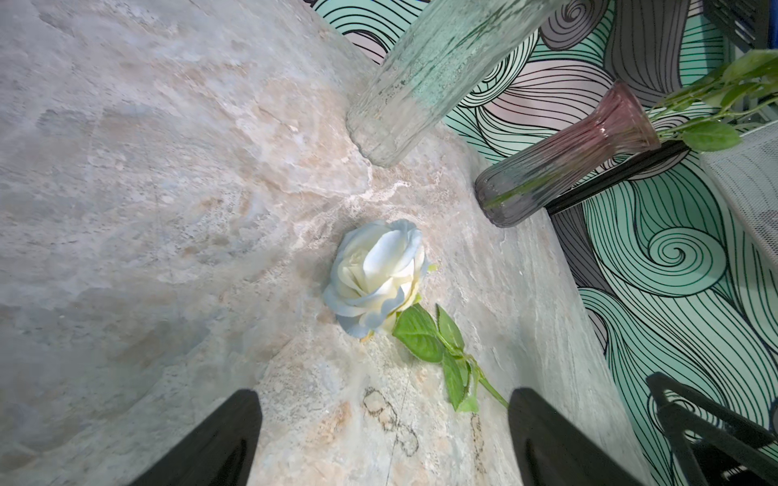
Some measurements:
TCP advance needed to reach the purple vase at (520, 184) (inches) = 14
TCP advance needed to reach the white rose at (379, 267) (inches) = 4
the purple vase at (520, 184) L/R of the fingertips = right
